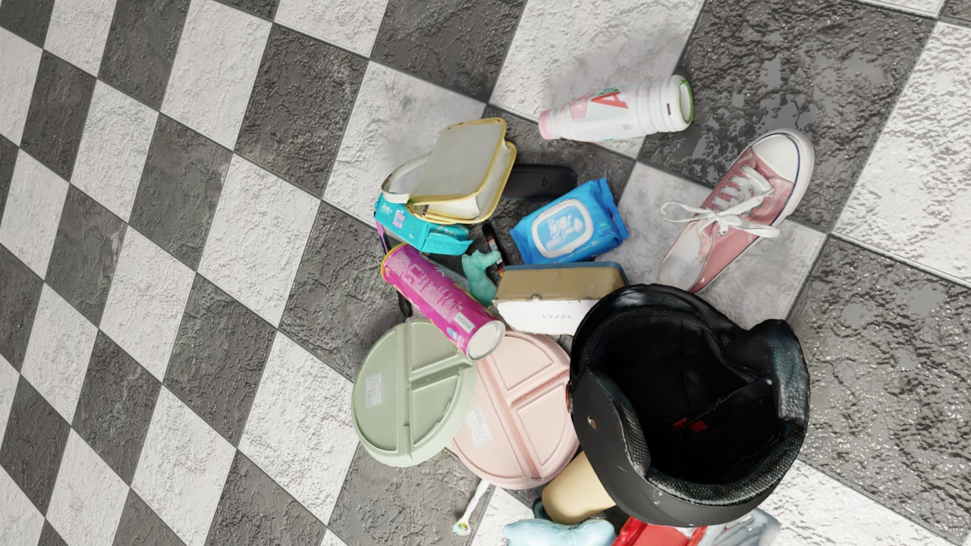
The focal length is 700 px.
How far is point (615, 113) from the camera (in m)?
0.866
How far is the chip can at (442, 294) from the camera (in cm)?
101.0
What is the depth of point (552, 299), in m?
0.876
